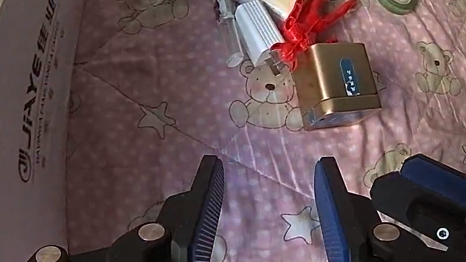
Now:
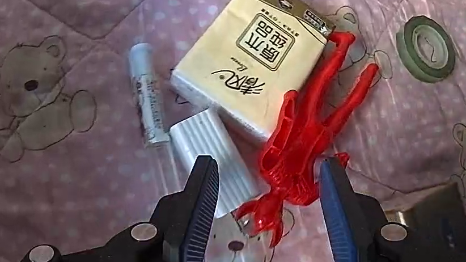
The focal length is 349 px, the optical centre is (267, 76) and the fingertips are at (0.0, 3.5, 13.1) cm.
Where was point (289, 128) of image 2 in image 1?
[299, 9]
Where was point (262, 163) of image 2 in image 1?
[285, 26]
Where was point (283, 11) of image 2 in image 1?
out of view
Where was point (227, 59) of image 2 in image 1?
out of view
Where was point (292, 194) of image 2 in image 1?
[301, 43]
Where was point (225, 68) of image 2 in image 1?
out of view
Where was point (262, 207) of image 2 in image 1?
[284, 47]
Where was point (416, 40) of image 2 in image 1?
out of view
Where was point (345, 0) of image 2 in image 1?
out of view
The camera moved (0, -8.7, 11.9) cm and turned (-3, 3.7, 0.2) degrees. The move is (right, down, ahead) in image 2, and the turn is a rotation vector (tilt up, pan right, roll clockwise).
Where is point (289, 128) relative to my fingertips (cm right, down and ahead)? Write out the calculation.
In image 1: (299, 9)
Lens distortion: small
With the camera's turn undone = (299, 9) rotated by (3, -3.7, -0.2) degrees = (276, -10)
Parallax in y = -10 - 128 = -138 px
Pixels from centre = -10 - 76 = -86 px
Depth = (focal length * move down - pixels from centre * move ahead) / parallax = (349 * (-8.7) - (-86) * 11.9) / (-138) = (-3036.3 - (-1023.4)) / (-138) = -2012.9 / (-138) = 14.6 cm
Right of the camera = (x - centre x) * depth / focal length = (289 - 267) * 14.6 / 349 = 0.9 cm
Down from the camera = (y - centre y) * depth / focal length = (128 - 76) * 14.6 / 349 = 2.2 cm
Offset = (right, down, depth) - fingertips = (0.9, 2.2, 14.6) - (0.0, 3.5, 13.1) = (0.9, -1.3, 1.5) cm
Would the fingertips close on that exact spot? no
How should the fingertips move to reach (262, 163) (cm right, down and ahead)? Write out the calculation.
In image 1: (285, 26)
Lens distortion: small
With the camera's turn undone = (285, 26) rotated by (3, -3.7, -0.2) degrees = (262, 7)
Parallax in y = 7 - 163 = -156 px
Pixels from centre = 7 - 76 = -69 px
Depth = (focal length * move down - pixels from centre * move ahead) / parallax = (349 * (-8.7) - (-69) * 11.9) / (-156) = (-3036.3 - (-821.1)) / (-156) = -2215.2 / (-156) = 14.2 cm
Right of the camera = (x - centre x) * depth / focal length = (262 - 267) * 14.2 / 349 = -0.2 cm
Down from the camera = (y - centre y) * depth / focal length = (163 - 76) * 14.2 / 349 = 3.5 cm
Offset = (right, down, depth) - fingertips = (-0.2, 3.5, 14.2) - (0.0, 3.5, 13.1) = (-0.2, 0.0, 1.1) cm
Would the fingertips close on that exact spot? maybe
